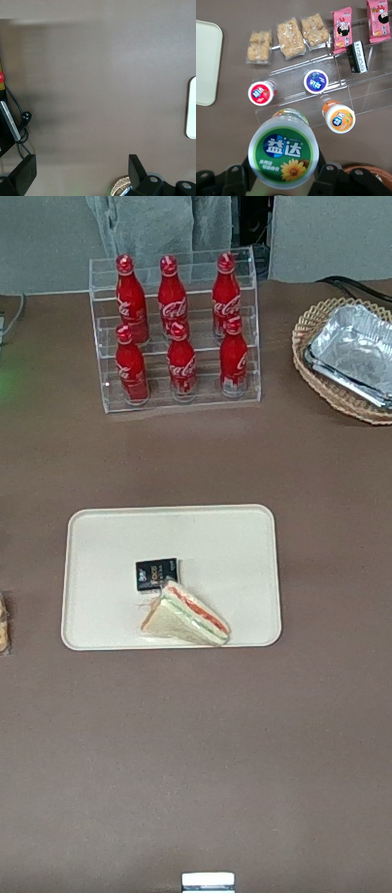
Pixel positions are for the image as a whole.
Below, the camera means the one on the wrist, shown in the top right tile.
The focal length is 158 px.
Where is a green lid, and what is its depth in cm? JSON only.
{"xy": [283, 157], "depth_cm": 11.7}
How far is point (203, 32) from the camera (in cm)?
49.8
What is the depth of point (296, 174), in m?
0.12
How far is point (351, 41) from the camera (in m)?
0.44
